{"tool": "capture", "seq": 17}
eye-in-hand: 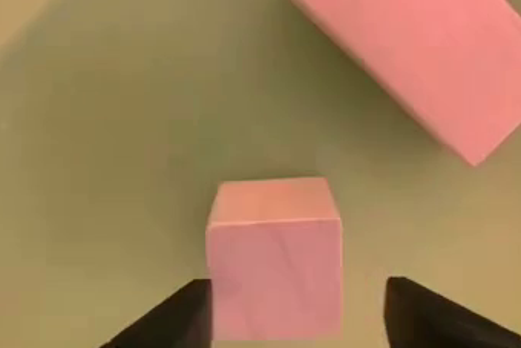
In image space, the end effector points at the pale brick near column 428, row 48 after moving up.
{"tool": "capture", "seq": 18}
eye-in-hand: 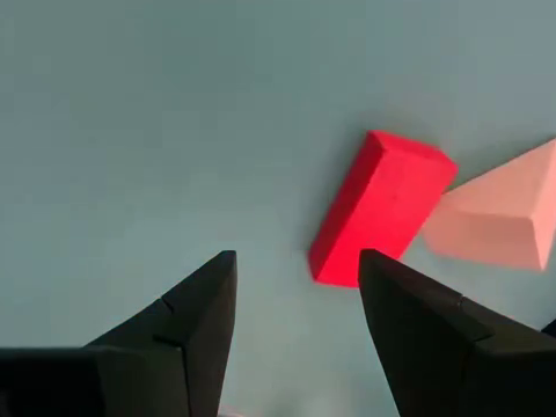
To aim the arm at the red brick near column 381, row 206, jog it 2.9 centimetres right and 0.8 centimetres up.
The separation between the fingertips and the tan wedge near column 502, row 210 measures 8.9 centimetres.
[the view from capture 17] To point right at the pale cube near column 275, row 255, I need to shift 0.8 centimetres left and 1.2 centimetres up.
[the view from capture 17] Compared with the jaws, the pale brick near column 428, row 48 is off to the right.
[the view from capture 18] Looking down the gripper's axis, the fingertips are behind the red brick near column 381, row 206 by 3.0 centimetres.
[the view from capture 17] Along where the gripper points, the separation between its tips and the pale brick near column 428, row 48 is 2.0 centimetres.
